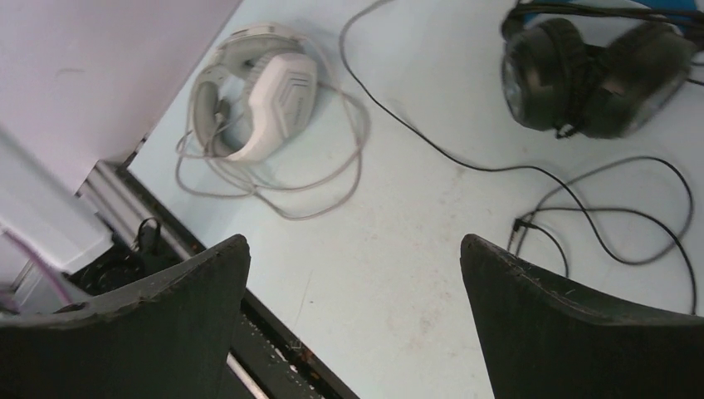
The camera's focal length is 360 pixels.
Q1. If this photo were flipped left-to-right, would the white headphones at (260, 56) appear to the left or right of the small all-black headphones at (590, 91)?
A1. right

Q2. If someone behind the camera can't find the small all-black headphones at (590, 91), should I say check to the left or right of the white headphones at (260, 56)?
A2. right

